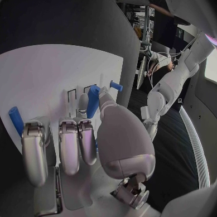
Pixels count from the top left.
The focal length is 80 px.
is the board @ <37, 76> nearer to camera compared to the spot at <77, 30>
yes
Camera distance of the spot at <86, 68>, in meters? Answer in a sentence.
Measured from the camera, the spot at <86, 68> is 0.152 meters away.
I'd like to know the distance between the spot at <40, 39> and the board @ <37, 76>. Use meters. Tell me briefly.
Straight-line distance, the spot at <40, 39> to the board @ <37, 76>: 0.045 meters.
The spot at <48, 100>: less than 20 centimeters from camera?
yes
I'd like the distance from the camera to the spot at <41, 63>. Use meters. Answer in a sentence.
The camera sees the spot at <41, 63> at a depth of 0.072 meters.
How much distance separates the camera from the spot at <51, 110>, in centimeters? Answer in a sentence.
The z-distance from the camera to the spot at <51, 110> is 10.9 centimeters.
